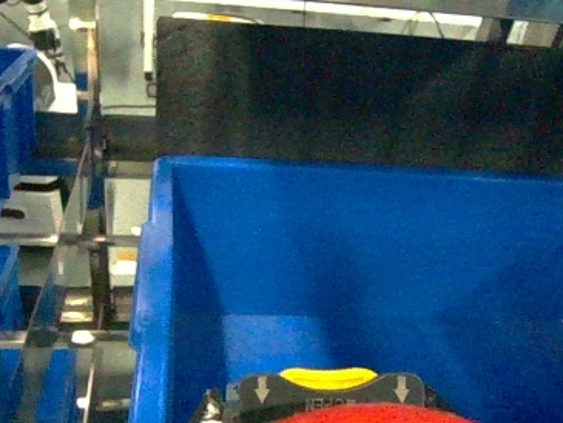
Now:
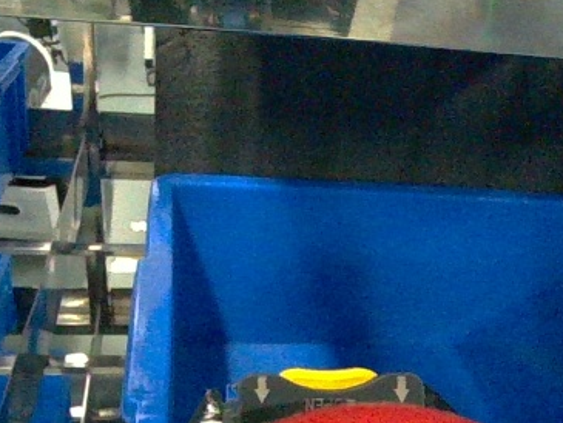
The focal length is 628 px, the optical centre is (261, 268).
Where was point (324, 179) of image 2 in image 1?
[310, 162]
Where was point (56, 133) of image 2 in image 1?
[62, 135]
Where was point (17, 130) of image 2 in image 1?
[26, 130]
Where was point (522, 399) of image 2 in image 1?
[495, 364]
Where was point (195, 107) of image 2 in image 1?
[193, 96]
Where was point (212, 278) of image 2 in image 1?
[209, 254]
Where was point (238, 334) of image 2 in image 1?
[234, 307]
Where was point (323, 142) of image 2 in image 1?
[308, 128]
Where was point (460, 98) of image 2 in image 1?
[430, 86]
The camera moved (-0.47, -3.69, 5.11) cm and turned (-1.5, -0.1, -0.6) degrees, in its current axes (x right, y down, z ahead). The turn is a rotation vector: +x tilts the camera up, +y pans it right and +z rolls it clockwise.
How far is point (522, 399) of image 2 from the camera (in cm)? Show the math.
In image 1: (495, 364)
Lens distortion: small
Without the rotation = (495, 364) rotated by (1.5, 0.1, 0.6) degrees = (494, 350)
Shift in y = 350 - 399 = -49 px
Pixels from centre = 350 - 268 = 82 px
Depth = (focal length · move down - pixels from centre · move ahead) / shift = (628 · (-3.69) - 82 · 5.11) / (-49) = (-2317.32 - 419.02) / (-49) = -2736.34 / (-49) = 55.8 cm
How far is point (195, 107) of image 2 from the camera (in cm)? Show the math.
In image 1: (193, 96)
Lens distortion: small
Without the rotation = (193, 96) rotated by (1.5, 0.1, 0.6) degrees = (196, 78)
Shift in y = 78 - 107 = -29 px
Pixels from centre = 78 - 268 = -190 px
Depth = (focal length · move down - pixels from centre · move ahead) / shift = (628 · (-3.69) - (-190) · 5.11) / (-29) = (-2317.32 - (-970.9)) / (-29) = -1346.42 / (-29) = 46.4 cm
